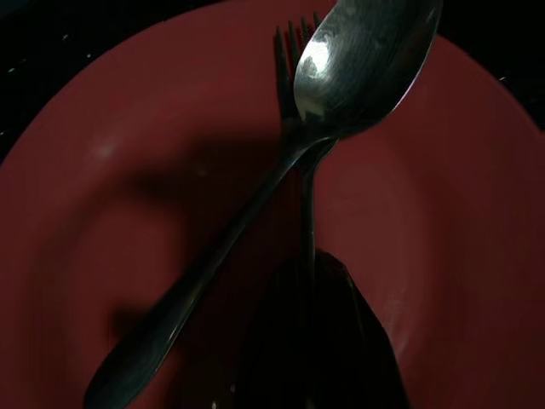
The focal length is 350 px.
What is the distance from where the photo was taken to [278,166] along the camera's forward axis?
0.353ft

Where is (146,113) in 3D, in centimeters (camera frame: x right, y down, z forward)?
(-4.9, -3.3, 13.2)

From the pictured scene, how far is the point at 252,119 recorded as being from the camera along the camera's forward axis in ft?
0.432

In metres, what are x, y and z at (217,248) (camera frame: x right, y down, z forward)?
(-0.016, 0.013, 0.095)

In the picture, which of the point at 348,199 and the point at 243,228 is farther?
the point at 348,199

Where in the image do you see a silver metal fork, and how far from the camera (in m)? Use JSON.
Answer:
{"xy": [303, 182], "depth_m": 0.106}

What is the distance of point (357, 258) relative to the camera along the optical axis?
4.64 inches

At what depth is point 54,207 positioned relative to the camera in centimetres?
12.2

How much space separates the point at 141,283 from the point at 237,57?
9.0cm

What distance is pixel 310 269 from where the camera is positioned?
9.2cm

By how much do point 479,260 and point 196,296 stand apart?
87 mm

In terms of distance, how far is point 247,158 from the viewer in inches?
5.13

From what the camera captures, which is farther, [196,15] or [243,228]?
[196,15]

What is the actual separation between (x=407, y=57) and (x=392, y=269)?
0.068 meters

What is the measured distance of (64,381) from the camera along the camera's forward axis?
10.9 centimetres

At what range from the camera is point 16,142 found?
0.119m
